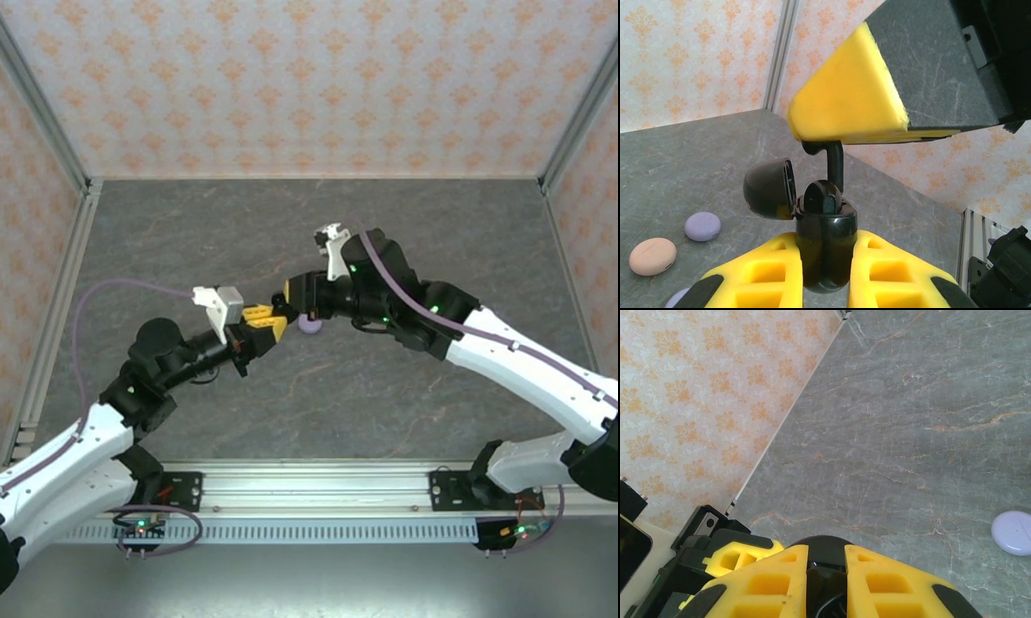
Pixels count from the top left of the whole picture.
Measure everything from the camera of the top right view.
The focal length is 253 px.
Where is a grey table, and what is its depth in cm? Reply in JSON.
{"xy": [690, 167], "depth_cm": 50.7}
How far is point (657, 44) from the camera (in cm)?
54.4
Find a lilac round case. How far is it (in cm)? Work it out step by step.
Pixel: (703, 226)
Endpoints: (702, 211), (702, 241)
Apparent span = 241 - 211 = 30 px
Actual span ~ 4.7 cm
Depth = focal length * actual span / apparent span = 253 * 4.7 / 30 = 39.6 cm
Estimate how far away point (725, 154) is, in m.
0.58
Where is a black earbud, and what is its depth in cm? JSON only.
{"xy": [834, 160], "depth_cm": 9.9}
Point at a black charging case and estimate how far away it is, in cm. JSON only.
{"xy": [825, 246], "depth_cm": 7.4}
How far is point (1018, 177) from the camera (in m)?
0.62
